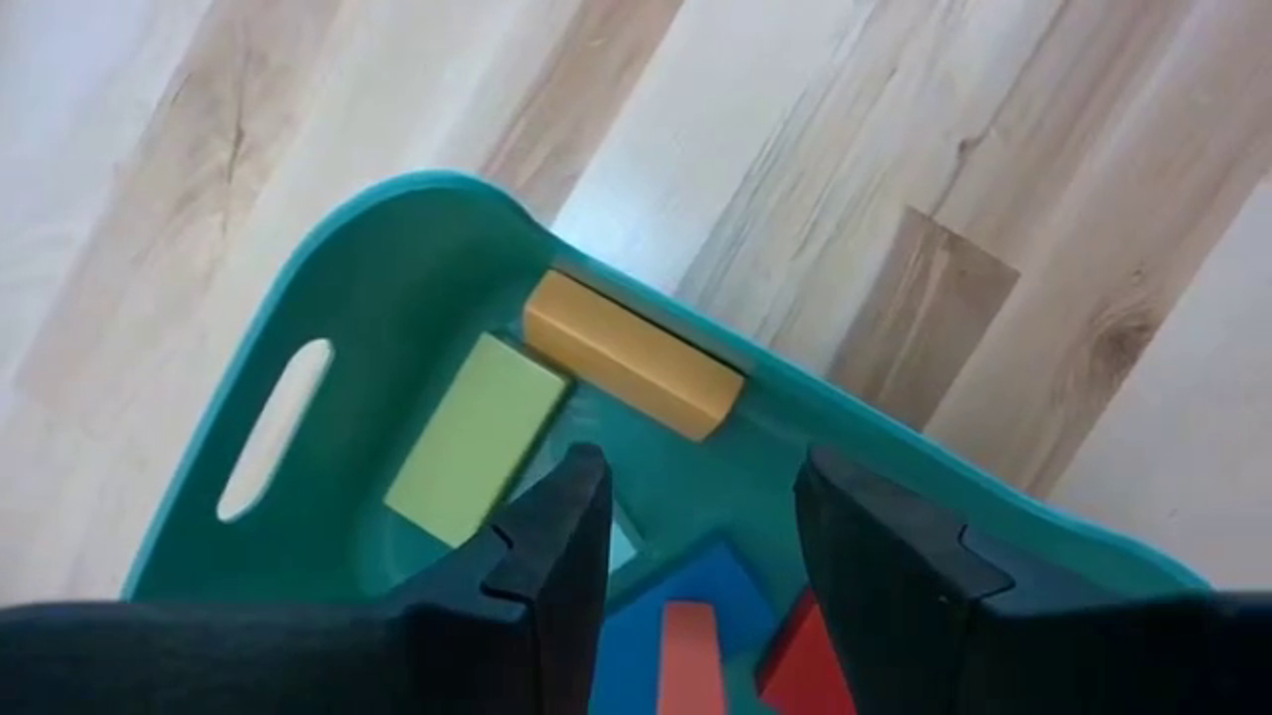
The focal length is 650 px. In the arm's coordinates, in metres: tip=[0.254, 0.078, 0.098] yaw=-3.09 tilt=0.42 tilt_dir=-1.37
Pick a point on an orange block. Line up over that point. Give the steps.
Orange block: pixel (690, 676)
Going straight down, the gripper lands at: (695, 445)
Gap right in the picture: about -0.002 m
Gap up in the picture: about -0.058 m
Picture right, in the arm's axes = (cos(yaw), sin(yaw)) = (cos(-3.09), sin(-3.09)) = (-0.999, -0.052)
Picture up, in the arm's axes = (-sin(yaw), cos(yaw)) = (0.052, -0.999)
Move = gap right * picture right + gap up * picture up = -0.002 * (-0.999, -0.052) + (-0.058) * (0.052, -0.999) = (-0.001, 0.058) m
Target = tip + move = (0.254, 0.078) + (-0.001, 0.058) = (0.253, 0.136) m
Distance to move = sqrt((-0.001)^2 + 0.058^2) = 0.058 m
Lined up to begin with (within 0.02 m)? 0.058 >= 0.02, so no
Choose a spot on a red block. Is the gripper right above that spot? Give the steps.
Red block: pixel (801, 686)
Going straight down, the gripper lands at: (695, 445)
Gap right in the picture: about 0.030 m
Gap up in the picture: about -0.070 m
Picture right, in the arm's axes = (cos(yaw), sin(yaw)) = (cos(-3.09), sin(-3.09)) = (-0.999, -0.052)
Picture up, in the arm's axes = (-sin(yaw), cos(yaw)) = (0.052, -0.999)
Move = gap right * picture right + gap up * picture up = 0.030 * (-0.999, -0.052) + (-0.070) * (0.052, -0.999) = (-0.034, 0.068) m
Target = tip + move = (0.254, 0.078) + (-0.034, 0.068) = (0.220, 0.146) m
Distance to move = sqrt((-0.034)^2 + 0.068^2) = 0.076 m
Lined up (within 0.02 m)? 0.076 >= 0.02, so no
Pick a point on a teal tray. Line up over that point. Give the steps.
Teal tray: pixel (412, 271)
Going straight down, the gripper lands at: (695, 445)
Gap right in the picture: about -0.070 m
Gap up in the picture: about 0.045 m
Picture right, in the arm's axes = (cos(yaw), sin(yaw)) = (cos(-3.09), sin(-3.09)) = (-0.999, -0.052)
Picture up, in the arm's axes = (-sin(yaw), cos(yaw)) = (0.052, -0.999)
Move = gap right * picture right + gap up * picture up = -0.070 * (-0.999, -0.052) + 0.045 * (0.052, -0.999) = (0.072, -0.041) m
Target = tip + move = (0.254, 0.078) + (0.072, -0.041) = (0.326, 0.037) m
Distance to move = sqrt(0.072^2 + (-0.041)^2) = 0.083 m
Lined up to begin with (within 0.02 m)? 0.083 >= 0.02, so no
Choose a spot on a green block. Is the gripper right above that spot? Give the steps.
Green block: pixel (491, 414)
Going straight down, the gripper lands at: (695, 445)
Gap right in the picture: about -0.060 m
Gap up in the picture: about 0.010 m
Picture right, in the arm's axes = (cos(yaw), sin(yaw)) = (cos(-3.09), sin(-3.09)) = (-0.999, -0.052)
Picture up, in the arm's axes = (-sin(yaw), cos(yaw)) = (0.052, -0.999)
Move = gap right * picture right + gap up * picture up = -0.060 * (-0.999, -0.052) + 0.010 * (0.052, -0.999) = (0.060, -0.007) m
Target = tip + move = (0.254, 0.078) + (0.060, -0.007) = (0.314, 0.071) m
Distance to move = sqrt(0.060^2 + (-0.007)^2) = 0.060 m
Lined up (within 0.02 m)? 0.060 >= 0.02, so no
